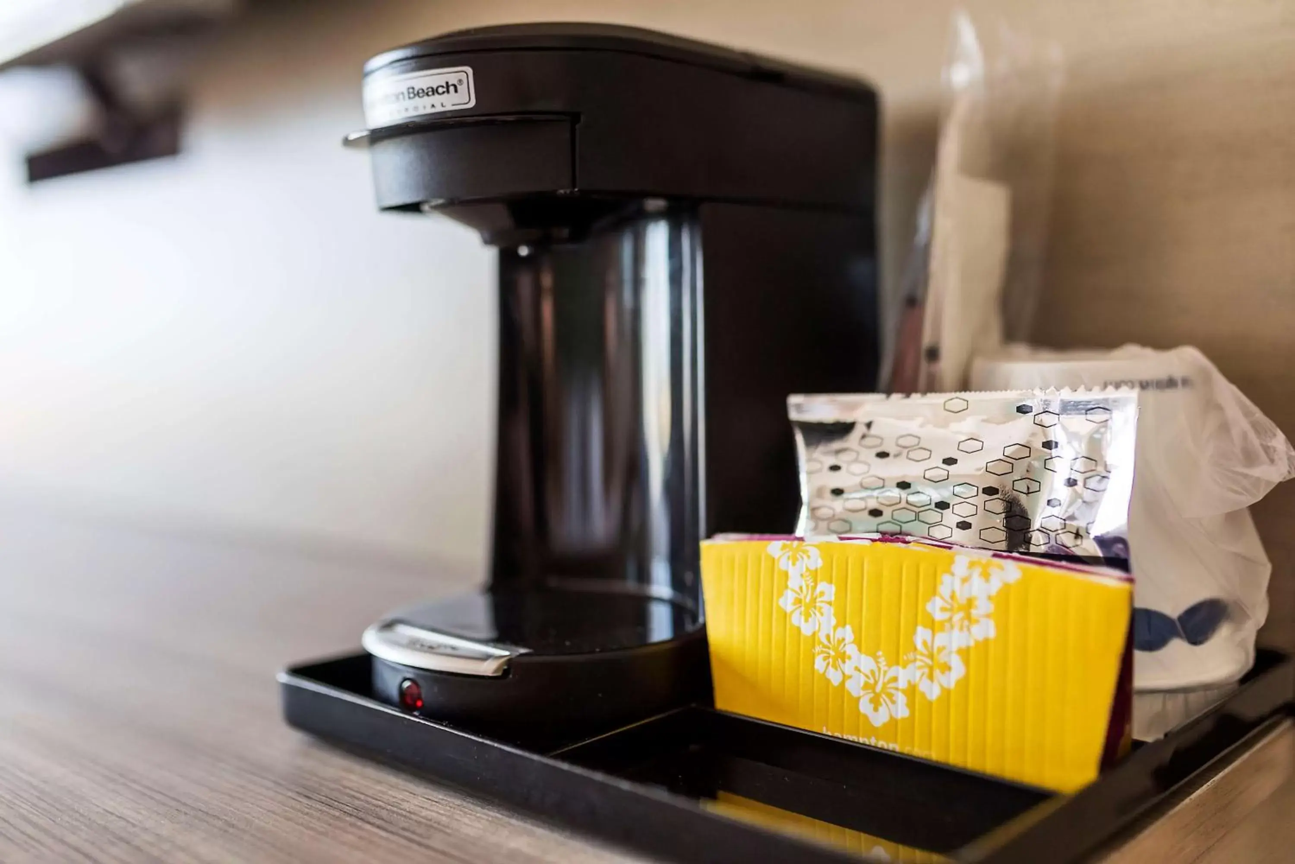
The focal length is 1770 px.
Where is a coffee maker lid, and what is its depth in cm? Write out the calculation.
Position in the image: (608, 125)
Endpoints: (367, 113), (876, 132)
Apparent span = √((876 - 367)² + (132 - 113)²) = 509 px
Real span ≈ 17.2 cm
Depth = focal length · real span / apparent span = 1770 · 17.2 / 509 = 59.8 cm
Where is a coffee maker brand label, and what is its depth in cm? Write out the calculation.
Position in the image: (417, 95)
Endpoints: (364, 105), (472, 84)
Apparent span = √((472 - 364)² + (105 - 84)²) = 110 px
Real span ≈ 3.6 cm
Depth = focal length · real span / apparent span = 1770 · 3.6 / 110 = 57.9 cm
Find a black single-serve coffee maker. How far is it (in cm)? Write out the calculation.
Position in the image: (627, 340)
Endpoints: (570, 728), (668, 39)
Apparent span = √((668 - 570)² + (728 - 39)²) = 696 px
Real span ≈ 25.1 cm
Depth = focal length · real span / apparent span = 1770 · 25.1 / 696 = 63.8 cm
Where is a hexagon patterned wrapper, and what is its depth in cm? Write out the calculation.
Position in the image: (971, 468)
Endpoints: (800, 460), (1132, 475)
Apparent span = √((1132 - 800)² + (475 - 460)²) = 332 px
Real span ≈ 10.4 cm
Depth = focal length · real span / apparent span = 1770 · 10.4 / 332 = 55.4 cm
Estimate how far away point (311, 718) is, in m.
0.626
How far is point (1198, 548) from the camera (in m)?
0.581
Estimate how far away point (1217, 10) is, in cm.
64.1
